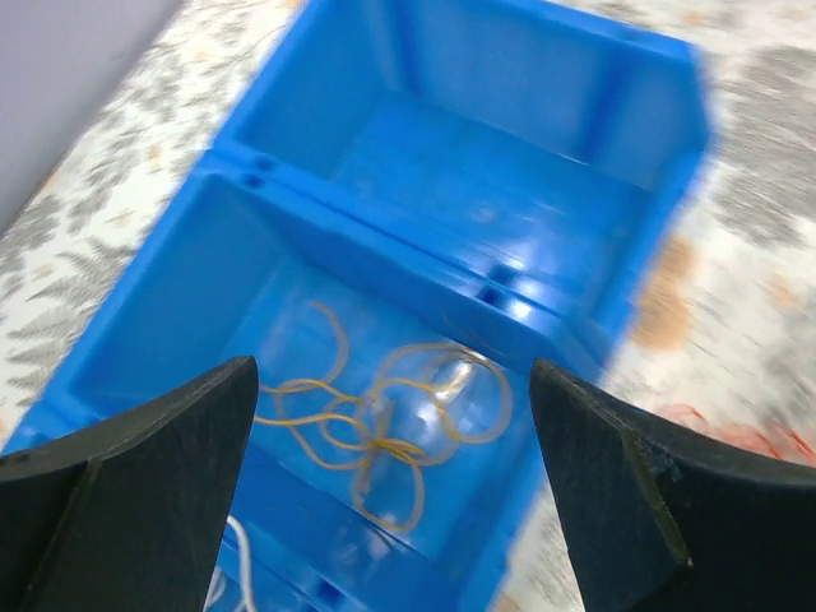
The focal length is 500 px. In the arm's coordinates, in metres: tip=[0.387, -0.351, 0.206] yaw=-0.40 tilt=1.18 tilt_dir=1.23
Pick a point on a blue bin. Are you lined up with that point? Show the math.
Blue bin: pixel (463, 171)
Where the gripper would land if lowered straight down: (436, 421)
Error right in the picture ≈ 0.023 m
Error up in the picture ≈ 0.175 m
Picture right, in the arm's axes = (cos(yaw), sin(yaw)) = (cos(-0.40), sin(-0.40)) = (0.921, -0.389)
Picture up, in the arm's axes = (-sin(yaw), cos(yaw)) = (0.389, 0.921)
Move = error right · picture right + error up · picture up = 0.023 · (0.921, -0.389) + 0.175 · (0.389, 0.921) = (0.089, 0.152) m
Target = tip + move = (0.387, -0.351) + (0.089, 0.152) = (0.476, -0.199) m
Distance to move = √(0.089² + 0.152²) = 0.176 m
Lined up (within 0.02 m)? 0.176 ≥ 0.02, so no
